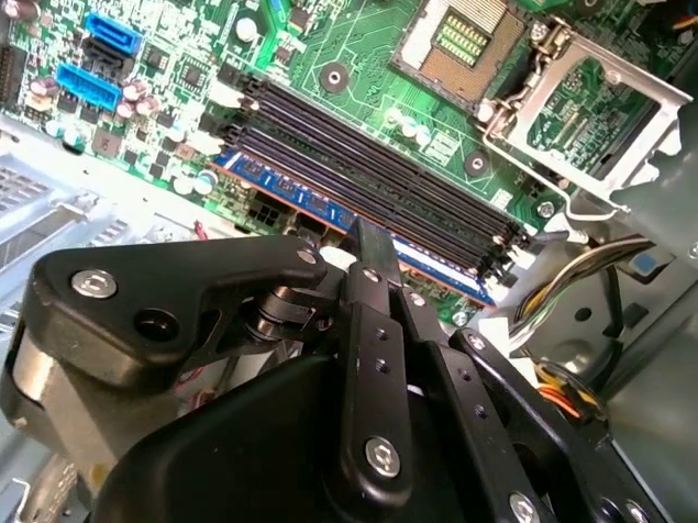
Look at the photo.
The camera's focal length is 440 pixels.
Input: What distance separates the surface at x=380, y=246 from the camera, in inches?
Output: around 5.9 in
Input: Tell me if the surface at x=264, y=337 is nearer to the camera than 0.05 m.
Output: no
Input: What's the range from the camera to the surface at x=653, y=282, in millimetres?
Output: around 246 mm
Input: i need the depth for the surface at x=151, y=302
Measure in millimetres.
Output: around 71 mm
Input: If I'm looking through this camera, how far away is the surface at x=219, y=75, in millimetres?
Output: around 162 mm
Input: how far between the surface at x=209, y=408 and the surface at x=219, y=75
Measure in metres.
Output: around 0.135 m
